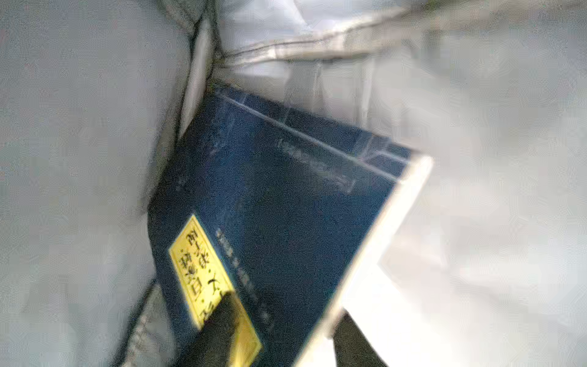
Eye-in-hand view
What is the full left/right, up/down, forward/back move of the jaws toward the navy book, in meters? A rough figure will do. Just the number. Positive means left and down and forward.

[-0.01, -0.04, 0.01]

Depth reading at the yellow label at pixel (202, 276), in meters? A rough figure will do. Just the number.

0.12

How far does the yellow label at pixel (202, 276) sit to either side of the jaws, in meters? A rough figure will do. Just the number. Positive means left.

0.05

